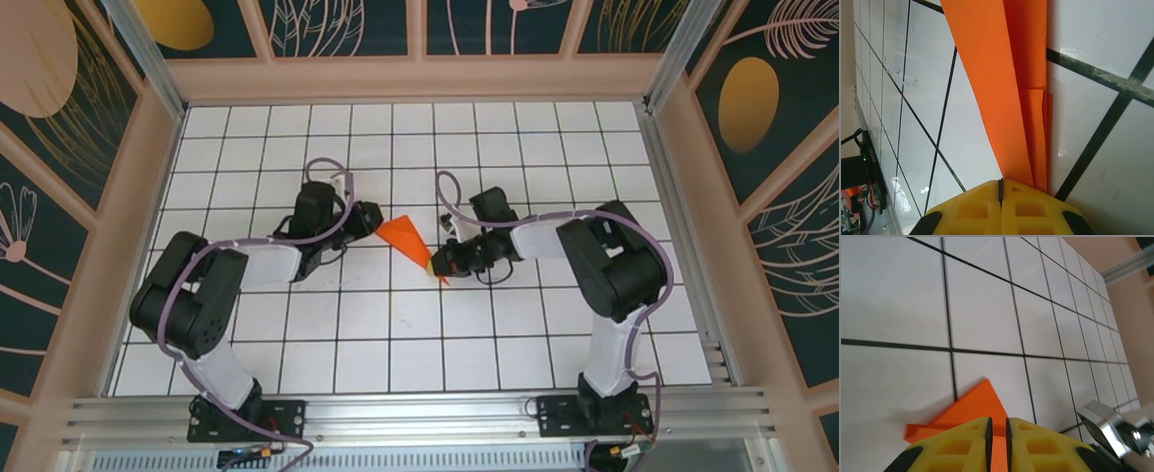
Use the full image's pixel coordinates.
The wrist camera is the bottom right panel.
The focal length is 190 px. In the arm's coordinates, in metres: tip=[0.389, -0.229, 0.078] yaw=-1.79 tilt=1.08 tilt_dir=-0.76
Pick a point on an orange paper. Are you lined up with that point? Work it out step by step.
Orange paper: at (974, 406)
Going straight down, the gripper lands at: (934, 429)
Gap right in the image ≈ 0.034 m
Gap up in the image ≈ 0.019 m
Image right, in the arm's axes = (cos(yaw), sin(yaw)) = (cos(-1.79), sin(-1.79)) = (-0.217, -0.976)
Image up, in the arm's axes = (-sin(yaw), cos(yaw)) = (0.976, -0.217)
Move = gap right * image right + gap up * image up = 0.034 * (-0.217, -0.976) + 0.019 * (0.976, -0.217) = (0.011, -0.037) m
Goal = tip + move = (0.389, -0.229) + (0.011, -0.037) = (0.400, -0.266) m
Length of the move = sqrt(0.011^2 + (-0.037)^2) = 0.039 m
Lined up (within 0.02 m)? 0.039 >= 0.02, so no
